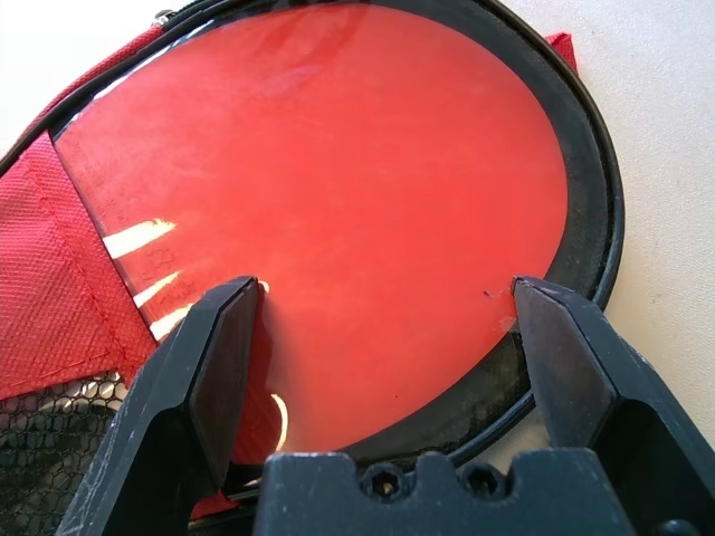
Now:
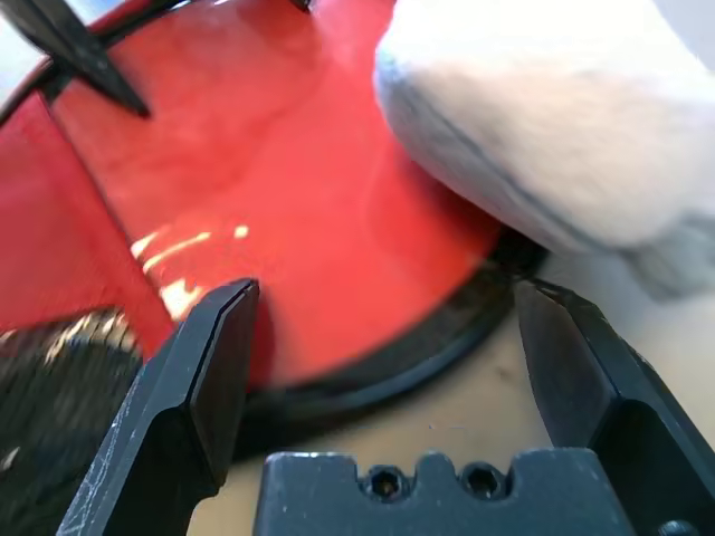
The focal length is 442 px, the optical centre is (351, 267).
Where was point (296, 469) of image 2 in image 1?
on the gripper
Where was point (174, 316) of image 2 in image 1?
hidden
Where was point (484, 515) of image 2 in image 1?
on the gripper
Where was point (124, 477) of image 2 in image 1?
on the gripper
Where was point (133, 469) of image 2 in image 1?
on the gripper
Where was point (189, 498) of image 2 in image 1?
on the gripper
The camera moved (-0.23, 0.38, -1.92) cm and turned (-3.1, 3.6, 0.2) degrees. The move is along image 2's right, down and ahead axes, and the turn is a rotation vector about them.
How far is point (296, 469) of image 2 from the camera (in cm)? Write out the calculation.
Same point in image 1: it moves with the camera, so can't triangulate
Depth ≈ 6.1 cm
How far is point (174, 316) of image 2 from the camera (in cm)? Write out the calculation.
Same point in image 1: hidden, so can't triangulate
Depth ≈ 12.5 cm
